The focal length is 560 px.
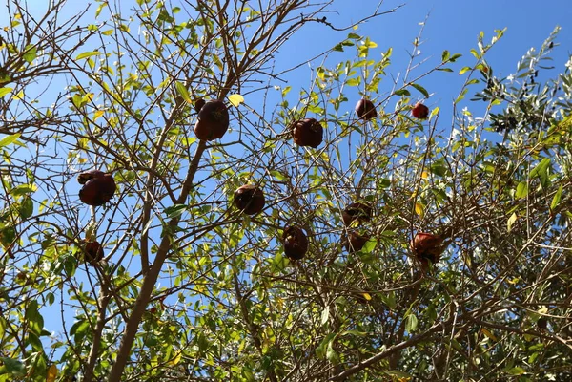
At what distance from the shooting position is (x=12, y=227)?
7.60ft

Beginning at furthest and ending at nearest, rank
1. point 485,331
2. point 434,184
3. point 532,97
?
point 532,97
point 434,184
point 485,331

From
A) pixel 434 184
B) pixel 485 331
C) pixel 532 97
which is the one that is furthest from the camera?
pixel 532 97

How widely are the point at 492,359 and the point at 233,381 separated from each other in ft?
7.59

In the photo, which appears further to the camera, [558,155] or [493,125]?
[493,125]

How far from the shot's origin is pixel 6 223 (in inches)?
111

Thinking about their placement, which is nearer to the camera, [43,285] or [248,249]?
[43,285]

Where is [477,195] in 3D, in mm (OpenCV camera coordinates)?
(1082, 24, 3168)

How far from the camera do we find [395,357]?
336cm

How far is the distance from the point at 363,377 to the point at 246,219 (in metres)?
1.92

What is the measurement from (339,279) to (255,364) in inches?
25.0

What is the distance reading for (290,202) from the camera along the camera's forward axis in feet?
11.2

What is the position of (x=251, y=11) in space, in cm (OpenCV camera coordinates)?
(-23, -120, 374)

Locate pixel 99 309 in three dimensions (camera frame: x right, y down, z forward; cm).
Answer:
(-87, 55, 260)

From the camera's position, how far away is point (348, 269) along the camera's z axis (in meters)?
2.75

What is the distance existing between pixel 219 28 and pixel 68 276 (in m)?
1.31

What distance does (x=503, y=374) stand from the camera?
10.2 ft

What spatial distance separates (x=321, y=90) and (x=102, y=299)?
76.2 inches

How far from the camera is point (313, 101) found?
3793 millimetres

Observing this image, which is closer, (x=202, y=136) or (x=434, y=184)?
(x=202, y=136)

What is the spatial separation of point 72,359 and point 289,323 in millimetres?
1734

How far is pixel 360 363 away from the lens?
92.7 inches

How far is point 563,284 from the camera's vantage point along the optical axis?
13.0 feet
